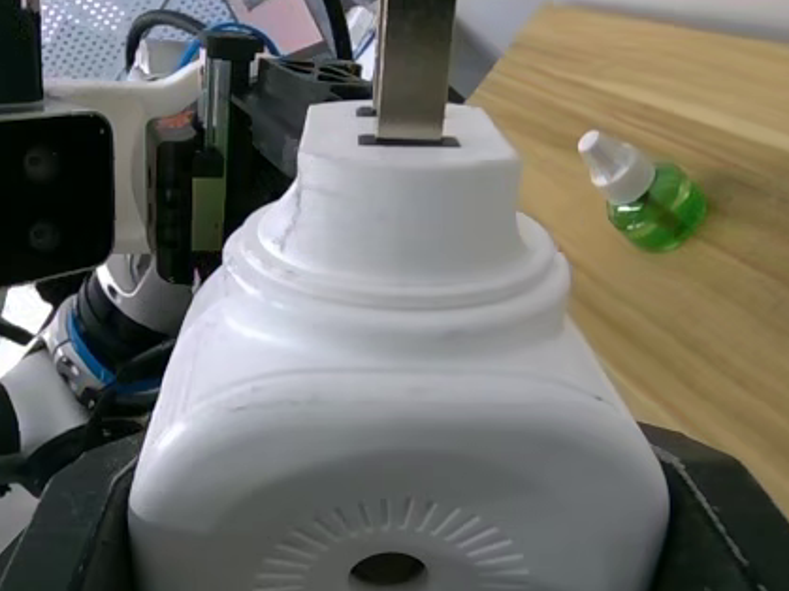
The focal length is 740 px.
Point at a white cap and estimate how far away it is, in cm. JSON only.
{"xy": [620, 168], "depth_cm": 38.2}
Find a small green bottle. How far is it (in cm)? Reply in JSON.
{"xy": [658, 206], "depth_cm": 38.6}
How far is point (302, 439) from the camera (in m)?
0.07
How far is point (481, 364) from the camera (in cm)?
7.0
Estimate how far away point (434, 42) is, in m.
0.07
